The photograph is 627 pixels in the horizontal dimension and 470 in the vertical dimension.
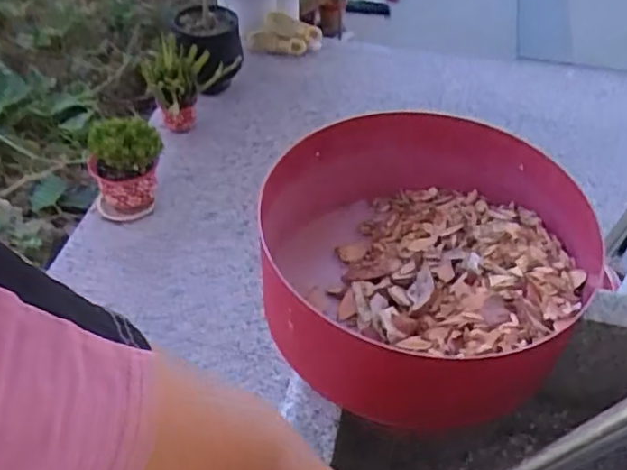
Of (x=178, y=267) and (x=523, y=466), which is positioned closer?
(x=523, y=466)

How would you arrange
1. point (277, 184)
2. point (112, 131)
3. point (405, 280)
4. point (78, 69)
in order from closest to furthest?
point (405, 280) < point (277, 184) < point (112, 131) < point (78, 69)

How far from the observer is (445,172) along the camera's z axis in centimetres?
78.9

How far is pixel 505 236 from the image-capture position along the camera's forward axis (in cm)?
71.6

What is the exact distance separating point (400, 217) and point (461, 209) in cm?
7.5

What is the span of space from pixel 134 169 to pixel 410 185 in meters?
1.044

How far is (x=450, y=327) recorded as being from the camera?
663mm

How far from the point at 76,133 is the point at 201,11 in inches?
25.59

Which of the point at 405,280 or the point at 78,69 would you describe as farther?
the point at 78,69

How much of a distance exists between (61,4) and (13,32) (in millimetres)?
339

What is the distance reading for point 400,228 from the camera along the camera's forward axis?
803 millimetres

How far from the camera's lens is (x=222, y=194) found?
70.21 inches

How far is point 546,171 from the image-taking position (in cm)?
71.5

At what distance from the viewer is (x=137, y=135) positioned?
1605 millimetres

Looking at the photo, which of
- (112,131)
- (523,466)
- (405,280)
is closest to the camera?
(523,466)

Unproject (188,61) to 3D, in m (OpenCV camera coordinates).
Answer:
(-0.339, -0.468, 1.743)

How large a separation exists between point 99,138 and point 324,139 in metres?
1.010

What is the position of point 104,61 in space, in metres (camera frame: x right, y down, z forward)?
(-0.788, -0.652, 2.424)

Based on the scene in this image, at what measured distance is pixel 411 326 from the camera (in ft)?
2.236

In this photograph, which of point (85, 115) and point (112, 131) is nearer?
point (112, 131)

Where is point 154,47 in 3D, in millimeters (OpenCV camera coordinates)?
(-602, -711, 2442)

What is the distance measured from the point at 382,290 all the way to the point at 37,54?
195.7cm

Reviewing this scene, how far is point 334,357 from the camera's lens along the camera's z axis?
0.583m
